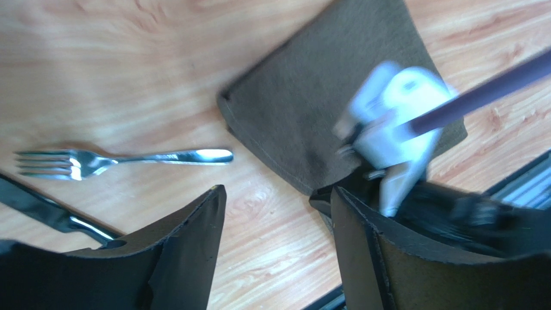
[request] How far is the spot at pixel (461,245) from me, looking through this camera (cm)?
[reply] It's 16.2 cm away.
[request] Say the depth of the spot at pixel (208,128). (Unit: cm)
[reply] It's about 26.2 cm away.
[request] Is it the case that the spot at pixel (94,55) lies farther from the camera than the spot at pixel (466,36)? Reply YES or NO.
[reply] NO.
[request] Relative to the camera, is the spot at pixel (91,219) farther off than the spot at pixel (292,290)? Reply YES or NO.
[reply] NO.
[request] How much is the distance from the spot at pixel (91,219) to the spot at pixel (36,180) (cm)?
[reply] Just about 5.0 cm.
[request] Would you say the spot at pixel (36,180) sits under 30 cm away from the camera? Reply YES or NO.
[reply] YES.
